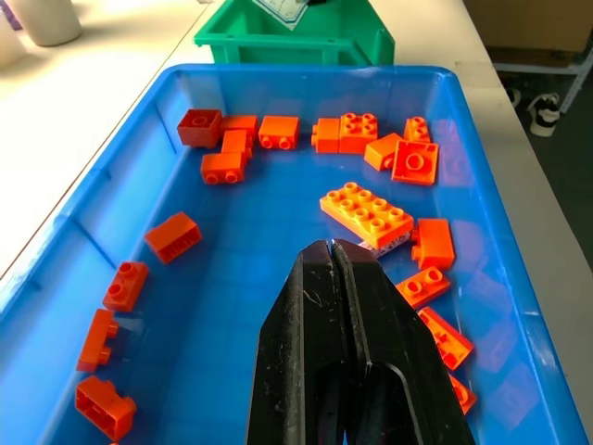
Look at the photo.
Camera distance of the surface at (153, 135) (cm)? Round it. ~27 centimetres
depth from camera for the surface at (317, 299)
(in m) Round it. ~0.07 metres
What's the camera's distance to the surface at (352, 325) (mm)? ~63 millimetres
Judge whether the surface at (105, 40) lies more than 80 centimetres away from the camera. Nope
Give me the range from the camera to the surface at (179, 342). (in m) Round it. ~0.20 metres
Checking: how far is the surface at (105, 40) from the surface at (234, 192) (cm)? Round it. ~39 centimetres
